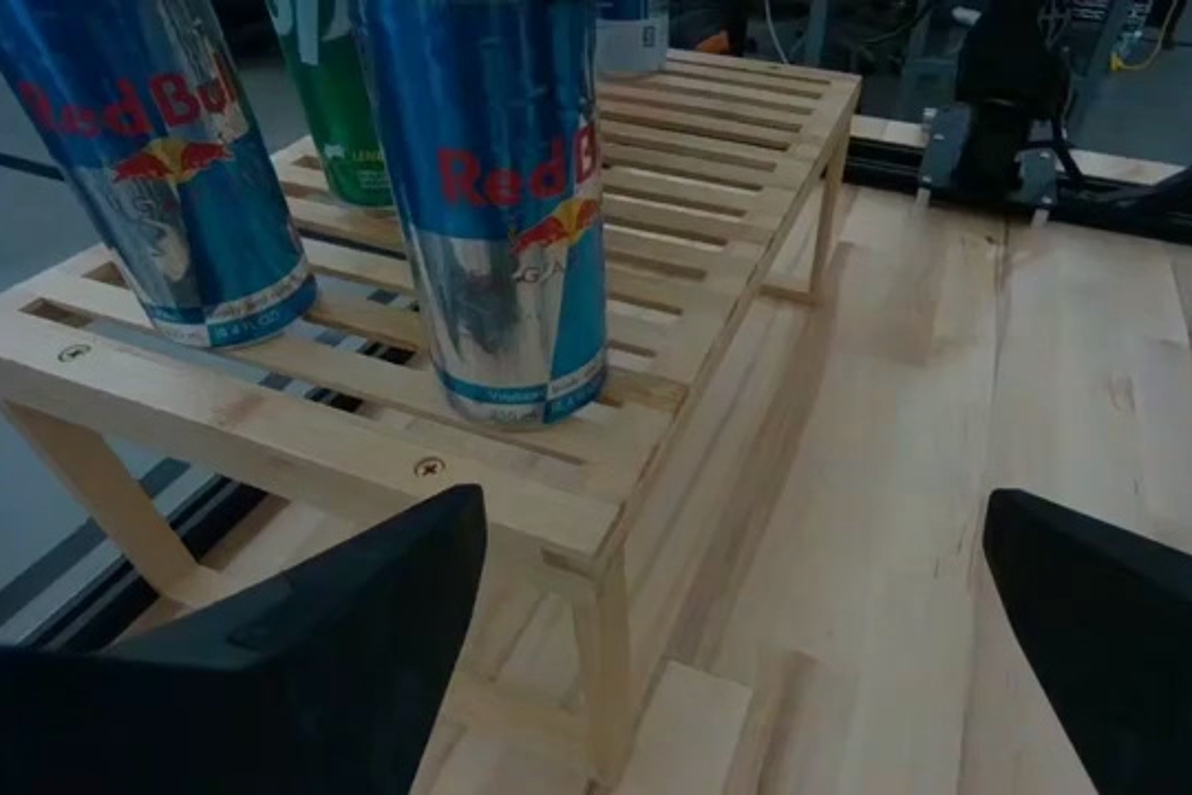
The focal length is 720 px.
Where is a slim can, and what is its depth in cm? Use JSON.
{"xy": [118, 67], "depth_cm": 17.7}
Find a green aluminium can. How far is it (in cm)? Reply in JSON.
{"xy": [318, 51], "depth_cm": 25.1}
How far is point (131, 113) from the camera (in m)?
0.18
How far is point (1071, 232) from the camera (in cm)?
65.6
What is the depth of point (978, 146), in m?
0.66
